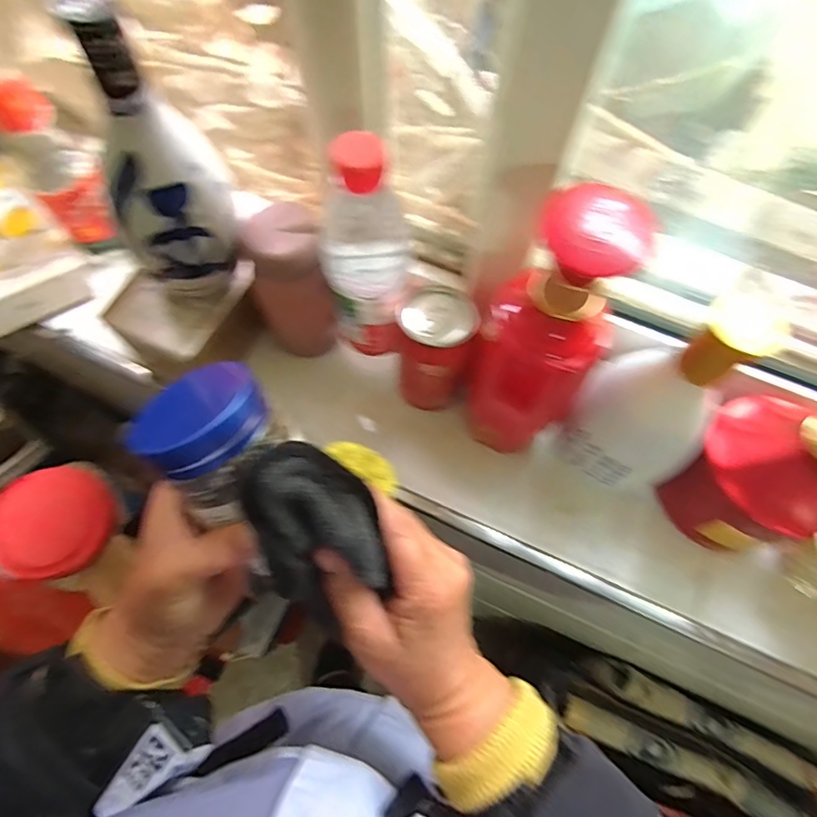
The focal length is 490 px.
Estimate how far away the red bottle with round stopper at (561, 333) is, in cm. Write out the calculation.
Edges: (624, 190), (487, 446)
Real size ≈ 19.4 cm
Size in the image = sqrt((624 - 487)^2 + (446 - 190)^2) = 290 px
Depth = focal length * real size / size in the image = 490 * 19.4 / 290 = 32.8 cm
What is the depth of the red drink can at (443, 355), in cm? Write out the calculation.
Edges: (438, 286), (438, 410)
Real size ≈ 10.3 cm
Size in the image = 410 - 286 = 124 px
Depth = focal length * real size / size in the image = 490 * 10.3 / 124 = 40.7 cm
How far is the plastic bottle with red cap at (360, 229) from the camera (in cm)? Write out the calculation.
Edges: (365, 131), (365, 354)
Real size ≈ 16.1 cm
Size in the image = 354 - 131 = 223 px
Depth = focal length * real size / size in the image = 490 * 16.1 / 223 = 35.4 cm
